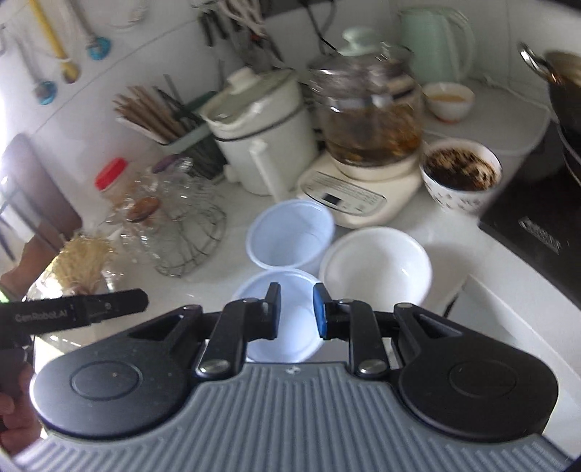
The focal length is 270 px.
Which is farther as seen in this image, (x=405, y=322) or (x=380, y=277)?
(x=380, y=277)

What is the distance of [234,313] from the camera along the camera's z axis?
82 millimetres

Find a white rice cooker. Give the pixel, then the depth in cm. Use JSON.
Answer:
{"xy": [261, 134], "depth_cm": 38.0}

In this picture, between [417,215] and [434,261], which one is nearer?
[434,261]

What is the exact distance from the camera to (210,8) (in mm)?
400

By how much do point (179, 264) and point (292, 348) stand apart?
25.3cm

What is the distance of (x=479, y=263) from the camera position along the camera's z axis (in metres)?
0.271

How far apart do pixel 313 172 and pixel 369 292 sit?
0.715ft

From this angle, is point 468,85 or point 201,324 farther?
point 468,85

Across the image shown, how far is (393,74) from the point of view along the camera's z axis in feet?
0.861

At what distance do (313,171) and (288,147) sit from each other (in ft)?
0.191

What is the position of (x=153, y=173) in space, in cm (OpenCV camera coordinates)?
(-24.9, -8.8, 42.7)

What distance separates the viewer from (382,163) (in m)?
0.347

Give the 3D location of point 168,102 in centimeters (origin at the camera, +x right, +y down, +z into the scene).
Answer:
(-26.0, -25.0, 47.6)

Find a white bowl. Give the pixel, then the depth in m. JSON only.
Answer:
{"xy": [378, 265], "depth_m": 0.313}

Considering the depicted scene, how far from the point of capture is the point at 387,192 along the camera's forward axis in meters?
0.351

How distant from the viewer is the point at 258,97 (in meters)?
0.351

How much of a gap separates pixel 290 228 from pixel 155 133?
0.330m

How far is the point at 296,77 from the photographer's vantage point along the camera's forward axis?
375 millimetres
